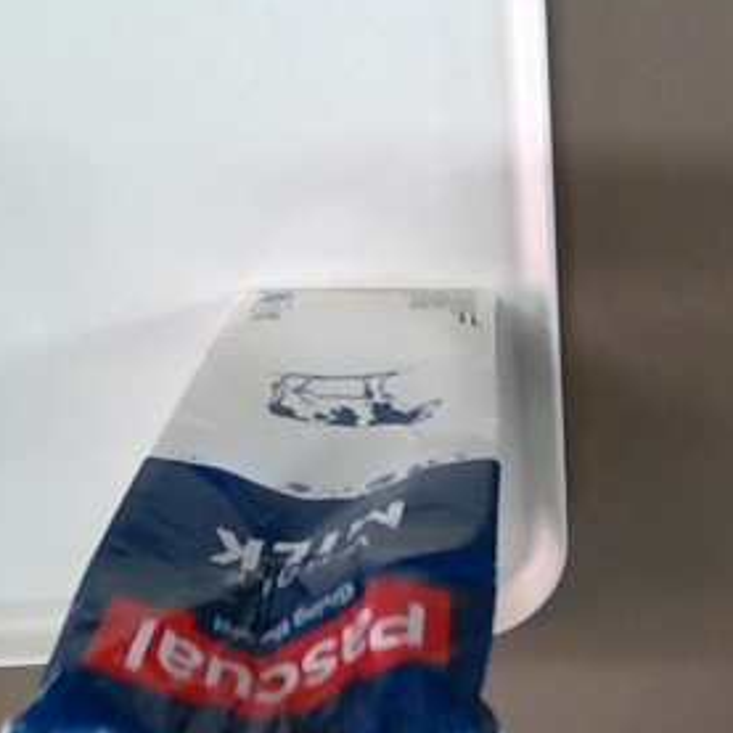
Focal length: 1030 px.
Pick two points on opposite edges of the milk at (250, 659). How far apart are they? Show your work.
Actual size ≈ 5.6 cm
Endpoints: (51, 653), (485, 668)
Apparent size = sqrt((485 - 51)^2 + (668 - 653)^2) = 434 px
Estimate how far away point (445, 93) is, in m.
0.273
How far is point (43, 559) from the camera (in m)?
0.333
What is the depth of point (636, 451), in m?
0.311
